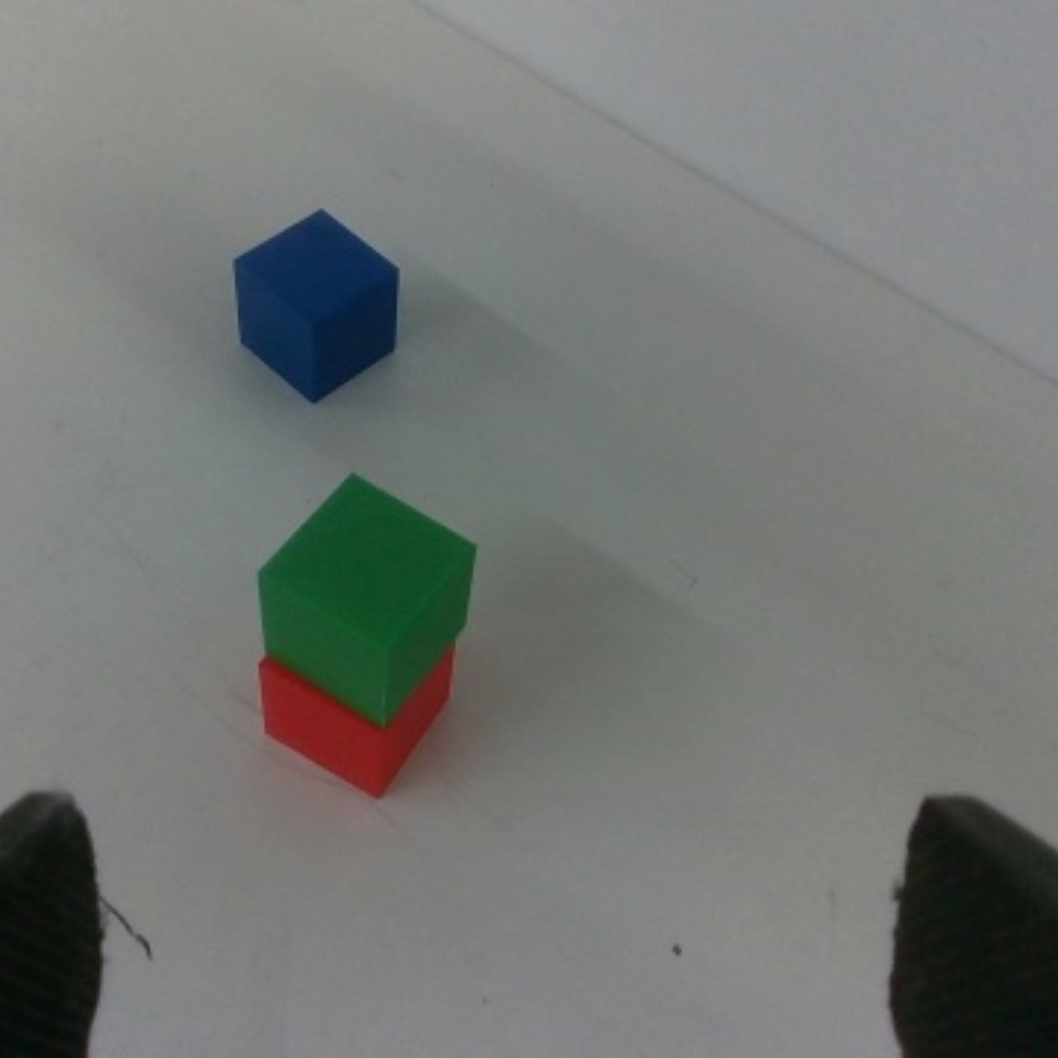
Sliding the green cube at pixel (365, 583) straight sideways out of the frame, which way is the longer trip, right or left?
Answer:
right
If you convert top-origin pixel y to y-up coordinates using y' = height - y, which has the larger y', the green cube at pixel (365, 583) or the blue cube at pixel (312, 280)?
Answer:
the blue cube
